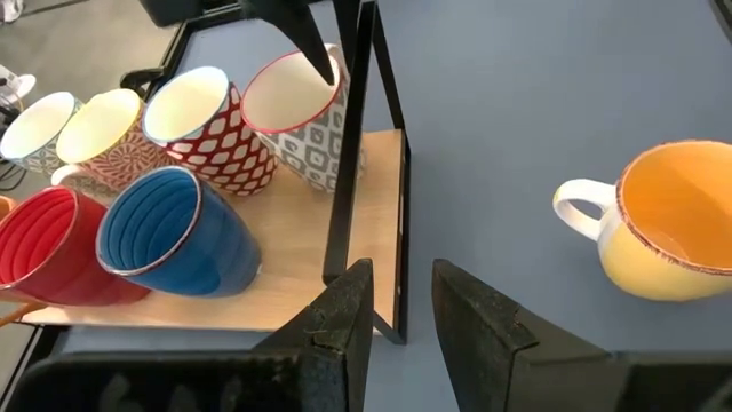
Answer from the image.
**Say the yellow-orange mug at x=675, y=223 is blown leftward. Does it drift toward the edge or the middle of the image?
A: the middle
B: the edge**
A

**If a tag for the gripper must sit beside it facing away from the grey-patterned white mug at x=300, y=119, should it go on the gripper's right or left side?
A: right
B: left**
A

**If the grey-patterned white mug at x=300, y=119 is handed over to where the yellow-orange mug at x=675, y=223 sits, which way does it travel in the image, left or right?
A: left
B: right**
B

